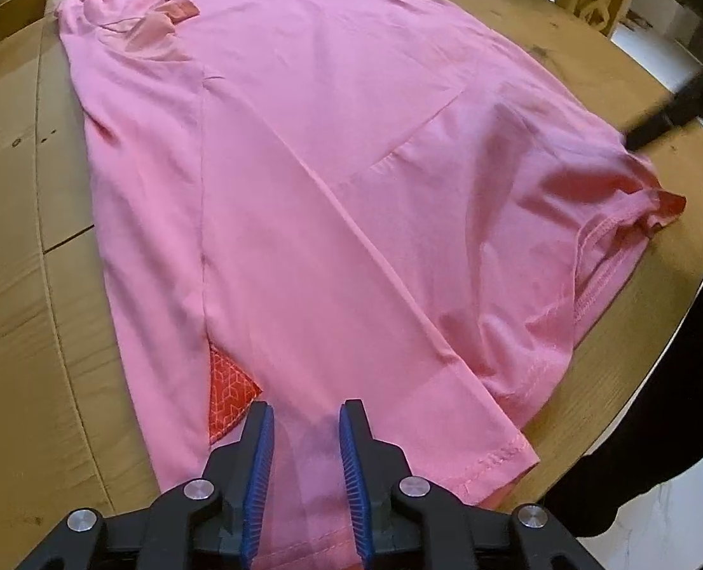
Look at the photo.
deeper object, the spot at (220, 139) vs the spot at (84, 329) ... spot at (220, 139)
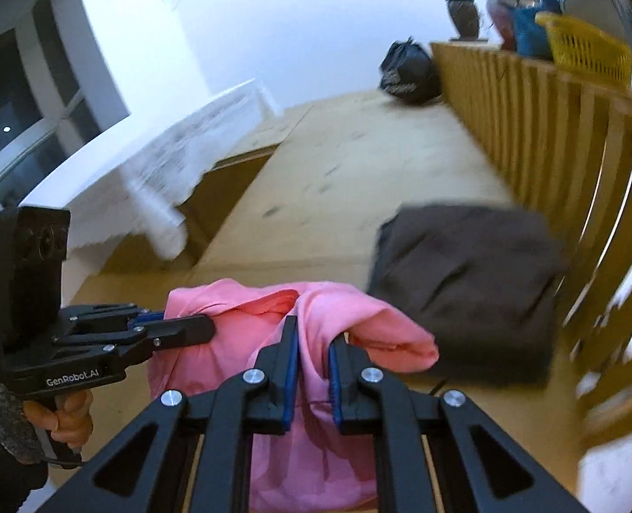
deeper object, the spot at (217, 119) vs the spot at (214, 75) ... spot at (214, 75)
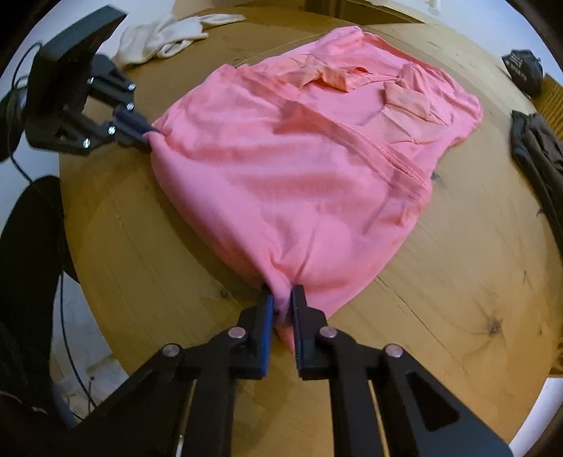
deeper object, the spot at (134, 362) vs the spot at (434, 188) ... spot at (434, 188)
